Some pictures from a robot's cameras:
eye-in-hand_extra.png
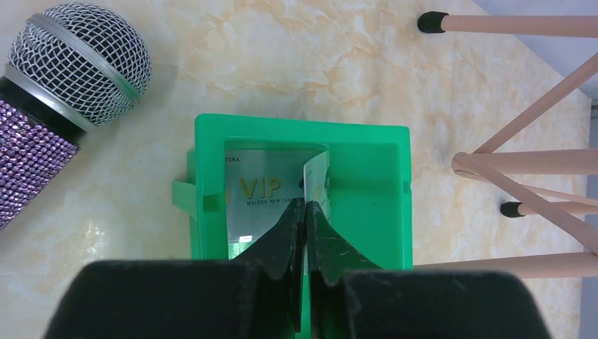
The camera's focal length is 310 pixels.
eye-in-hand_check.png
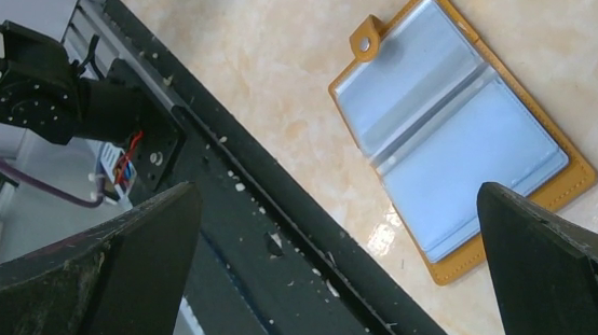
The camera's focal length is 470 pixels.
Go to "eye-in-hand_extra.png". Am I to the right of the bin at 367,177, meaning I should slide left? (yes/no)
no

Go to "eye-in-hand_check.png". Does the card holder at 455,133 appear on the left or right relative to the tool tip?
right

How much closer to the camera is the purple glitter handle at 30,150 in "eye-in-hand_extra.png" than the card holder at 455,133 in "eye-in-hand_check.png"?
147 millimetres

